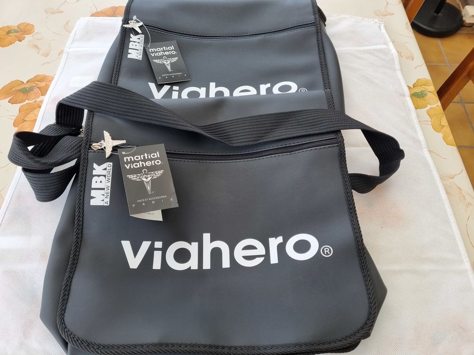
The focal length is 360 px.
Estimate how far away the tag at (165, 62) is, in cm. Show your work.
Edges: (159, 42), (174, 83)
Physical size ≈ 7.4 cm
Apparent size = √((174 − 159)² + (83 − 42)²) = 44 px
Distance from the camera = focal length × physical size / apparent size = 360 × 7.4 / 44 = 60.5 cm
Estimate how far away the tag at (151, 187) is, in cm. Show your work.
Edges: (142, 146), (156, 220)
Physical size ≈ 9.3 cm
Apparent size = √((156 − 142)² + (220 − 146)²) = 75 px
Distance from the camera = focal length × physical size / apparent size = 360 × 9.3 / 75 = 44.6 cm
